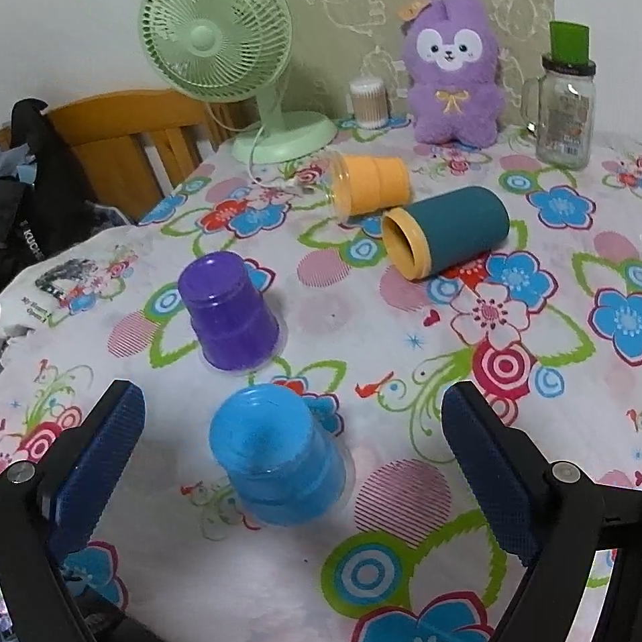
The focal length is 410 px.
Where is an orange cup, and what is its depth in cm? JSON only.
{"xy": [371, 183], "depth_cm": 40.6}
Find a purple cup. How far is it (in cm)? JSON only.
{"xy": [230, 312], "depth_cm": 28.8}
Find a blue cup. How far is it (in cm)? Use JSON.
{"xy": [279, 463], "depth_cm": 17.6}
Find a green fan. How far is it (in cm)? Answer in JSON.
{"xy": [222, 43], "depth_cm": 45.1}
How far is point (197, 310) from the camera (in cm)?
28.7
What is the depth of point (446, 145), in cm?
53.6
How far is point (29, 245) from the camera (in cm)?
88.0
